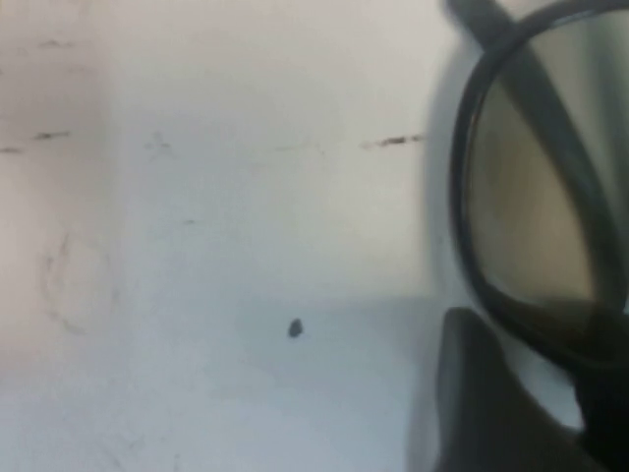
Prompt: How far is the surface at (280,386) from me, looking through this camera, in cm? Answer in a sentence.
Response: The distance from the camera to the surface at (280,386) is 13.6 centimetres.

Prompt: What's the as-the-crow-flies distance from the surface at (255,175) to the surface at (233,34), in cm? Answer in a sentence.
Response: The distance from the surface at (255,175) to the surface at (233,34) is 2.9 centimetres.

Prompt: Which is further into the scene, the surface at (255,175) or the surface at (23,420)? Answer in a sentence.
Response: Between the surface at (255,175) and the surface at (23,420), the greater distance from the camera belongs to the surface at (23,420).

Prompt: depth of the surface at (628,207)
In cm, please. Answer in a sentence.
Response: The surface at (628,207) appears at a camera distance of 11.5 centimetres.

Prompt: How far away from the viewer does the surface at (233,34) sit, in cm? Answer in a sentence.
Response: In camera coordinates, the surface at (233,34) has a depth of 12.6 centimetres.

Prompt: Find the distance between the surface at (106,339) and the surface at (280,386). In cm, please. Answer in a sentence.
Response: The surface at (106,339) and the surface at (280,386) sit about 4.4 centimetres from each other.

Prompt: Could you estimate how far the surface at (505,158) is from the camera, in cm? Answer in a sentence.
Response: In camera coordinates, the surface at (505,158) has a depth of 11.8 centimetres.

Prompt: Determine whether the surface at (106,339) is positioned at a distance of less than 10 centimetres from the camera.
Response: Nope

